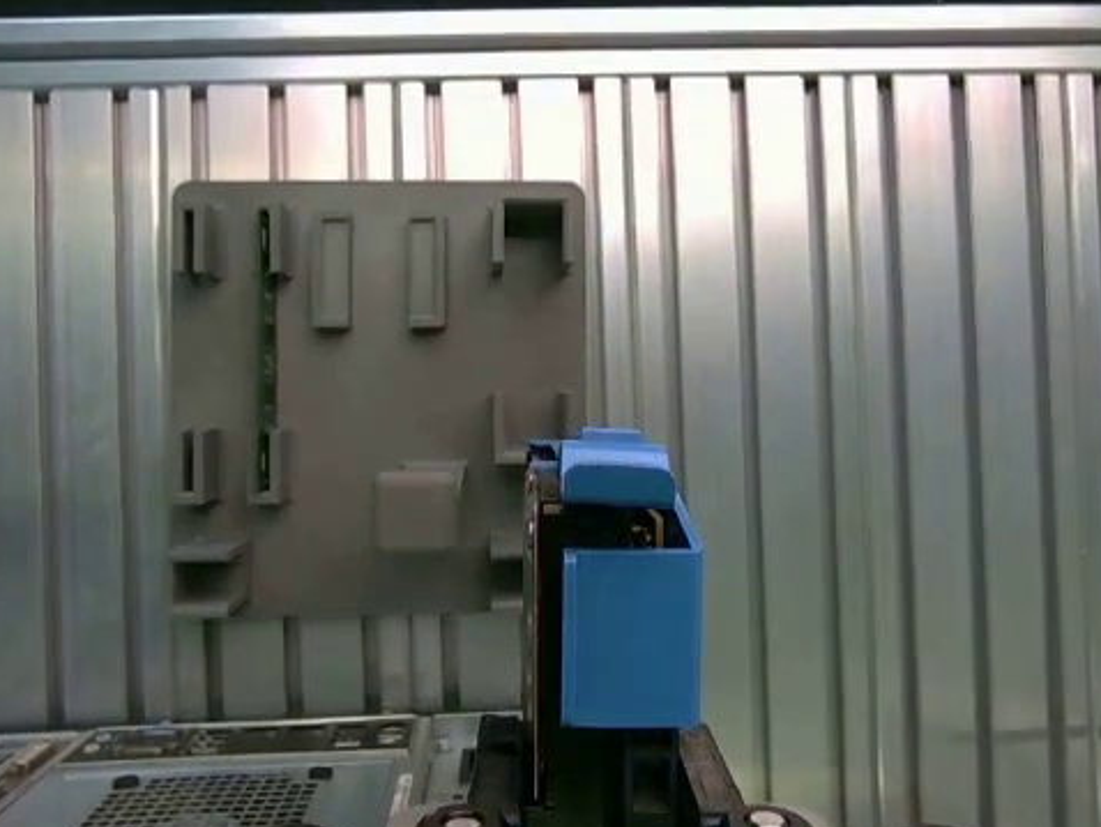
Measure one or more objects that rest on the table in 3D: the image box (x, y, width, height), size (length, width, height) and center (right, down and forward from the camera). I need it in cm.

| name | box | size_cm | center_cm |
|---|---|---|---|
| gray plastic fixture board | [170, 182, 417, 435] | [21.3, 20.0, 14.4] | [-8.1, -0.5, 39.0] |

